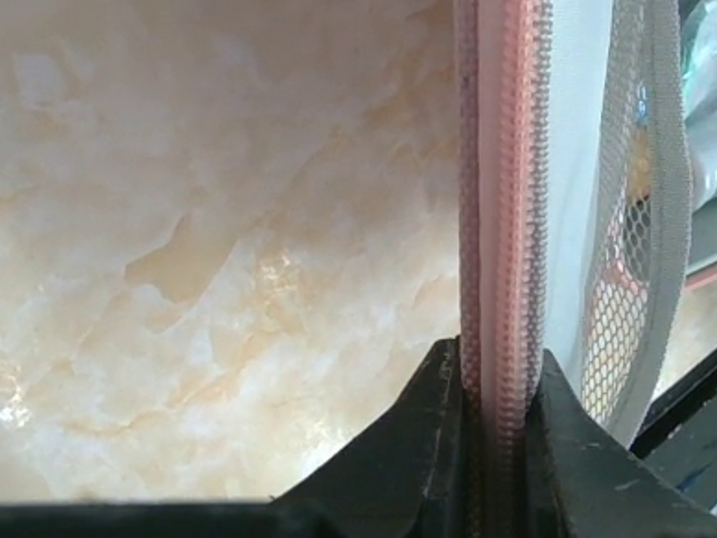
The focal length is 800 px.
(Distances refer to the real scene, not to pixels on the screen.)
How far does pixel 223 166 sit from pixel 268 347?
0.079 meters

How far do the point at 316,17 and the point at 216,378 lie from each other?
14.7 cm

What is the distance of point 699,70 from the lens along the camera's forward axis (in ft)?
1.320

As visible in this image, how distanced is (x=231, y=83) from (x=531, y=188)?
217 mm

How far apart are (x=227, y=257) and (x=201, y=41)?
8.0 centimetres

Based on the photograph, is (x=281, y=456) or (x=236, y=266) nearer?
(x=236, y=266)

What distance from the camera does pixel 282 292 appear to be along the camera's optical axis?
33.7cm

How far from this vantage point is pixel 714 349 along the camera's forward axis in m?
0.579

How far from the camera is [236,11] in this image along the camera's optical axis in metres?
0.292

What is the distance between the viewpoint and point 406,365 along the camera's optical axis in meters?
0.390

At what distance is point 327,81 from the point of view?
321 mm

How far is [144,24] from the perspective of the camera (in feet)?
0.906

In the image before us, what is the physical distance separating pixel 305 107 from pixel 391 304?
4.05 inches

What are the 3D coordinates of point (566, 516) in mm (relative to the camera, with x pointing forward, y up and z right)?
(71, -23, 19)

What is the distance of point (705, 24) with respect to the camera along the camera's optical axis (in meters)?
0.390

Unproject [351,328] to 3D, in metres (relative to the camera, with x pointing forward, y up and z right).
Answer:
(0.363, -0.027, -0.002)

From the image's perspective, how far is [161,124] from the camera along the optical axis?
28.9cm

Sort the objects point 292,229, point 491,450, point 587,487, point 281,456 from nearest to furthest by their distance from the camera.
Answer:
point 587,487
point 491,450
point 292,229
point 281,456

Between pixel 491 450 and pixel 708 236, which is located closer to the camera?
pixel 491 450

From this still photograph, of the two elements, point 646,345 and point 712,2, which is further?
point 712,2

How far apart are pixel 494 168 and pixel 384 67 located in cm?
24.5

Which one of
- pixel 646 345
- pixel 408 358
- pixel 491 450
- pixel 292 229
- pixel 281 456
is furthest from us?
pixel 408 358

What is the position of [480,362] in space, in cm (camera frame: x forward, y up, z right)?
(11.1, -1.3, 1.7)
